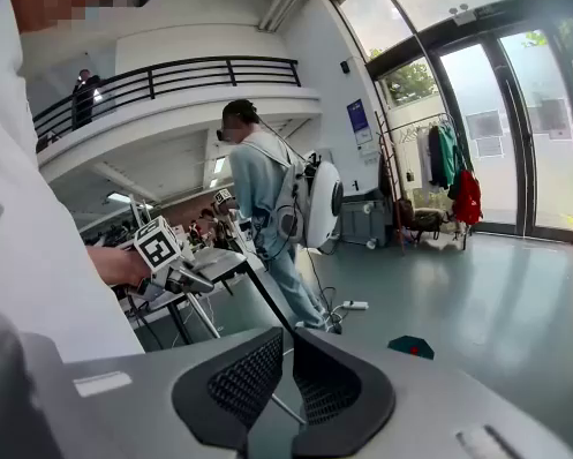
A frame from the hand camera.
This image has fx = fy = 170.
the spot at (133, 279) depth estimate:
11 in
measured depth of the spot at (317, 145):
127 in
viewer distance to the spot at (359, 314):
47 in
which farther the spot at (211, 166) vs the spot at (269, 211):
the spot at (211, 166)
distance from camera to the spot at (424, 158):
60 in
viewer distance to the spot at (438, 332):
30 in
